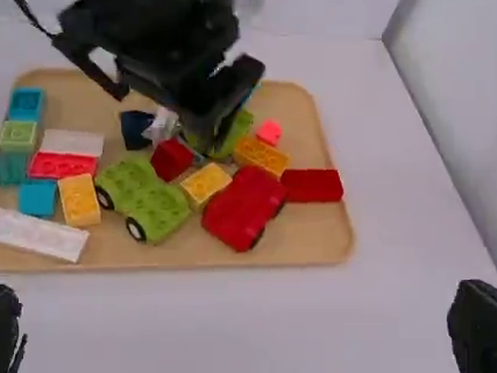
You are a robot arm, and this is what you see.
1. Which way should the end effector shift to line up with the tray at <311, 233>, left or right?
right
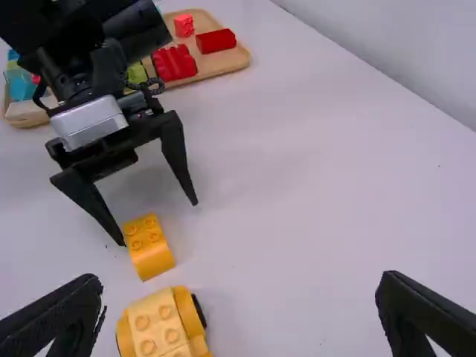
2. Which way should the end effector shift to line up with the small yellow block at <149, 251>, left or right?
left
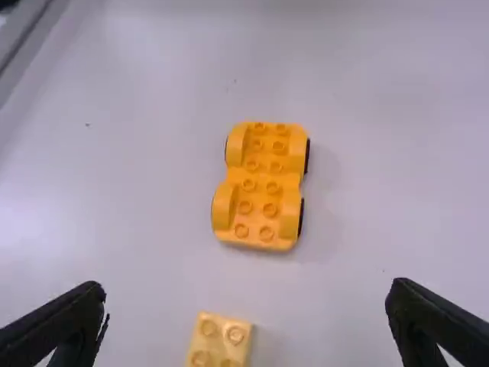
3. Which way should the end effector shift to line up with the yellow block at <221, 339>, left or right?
left
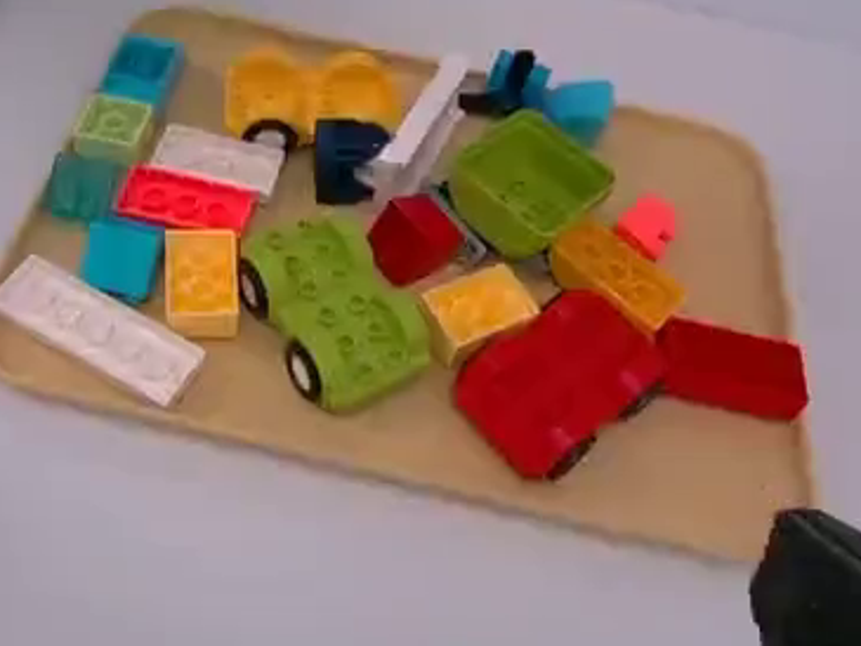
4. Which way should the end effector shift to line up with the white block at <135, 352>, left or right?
left
